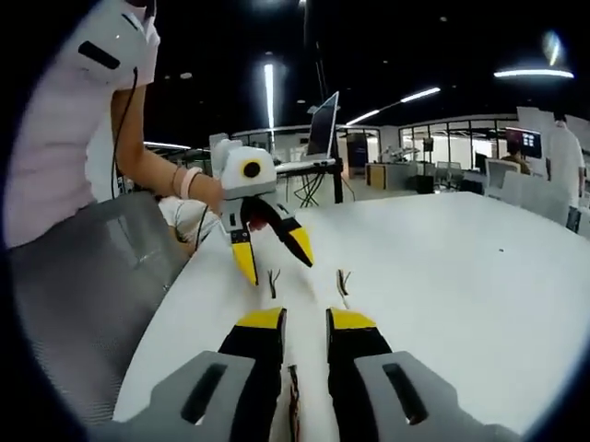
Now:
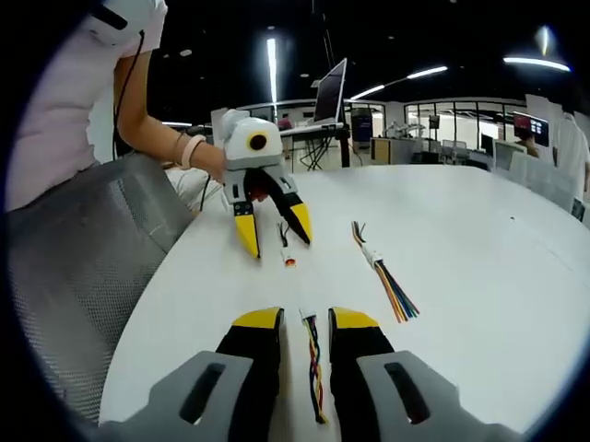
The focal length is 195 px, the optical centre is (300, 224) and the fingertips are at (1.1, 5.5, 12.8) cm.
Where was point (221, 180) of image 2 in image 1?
[218, 210]
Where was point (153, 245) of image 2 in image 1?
[154, 283]
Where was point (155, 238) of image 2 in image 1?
[155, 275]
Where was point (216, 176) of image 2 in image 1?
[213, 206]
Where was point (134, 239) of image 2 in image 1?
[135, 278]
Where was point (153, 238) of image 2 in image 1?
[153, 275]
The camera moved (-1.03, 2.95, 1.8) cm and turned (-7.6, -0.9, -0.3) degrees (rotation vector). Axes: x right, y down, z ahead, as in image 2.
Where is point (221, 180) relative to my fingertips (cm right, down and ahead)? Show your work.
Same point in image 1: (218, 210)
Lens distortion: too large to triangulate
Depth ≈ 29.6 cm
Right of the camera ≈ -13.0 cm
Down from the camera ≈ -7.3 cm
Offset = (right, down, depth) - fingertips = (-13.0, -7.3, 29.6) - (1.1, 5.5, 12.8) = (-14.1, -12.8, 16.8) cm
Between the fingers? no
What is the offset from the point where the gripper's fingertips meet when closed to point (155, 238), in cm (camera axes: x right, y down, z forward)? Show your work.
Same point in image 1: (155, 275)
Lens distortion: too large to triangulate
Depth ≈ 23.9 cm
Right of the camera ≈ -22.4 cm
Down from the camera ≈ 2.1 cm
Offset = (right, down, depth) - fingertips = (-22.4, 2.1, 23.9) - (1.1, 5.5, 12.8) = (-23.5, -3.4, 11.1) cm
Between the fingers? no
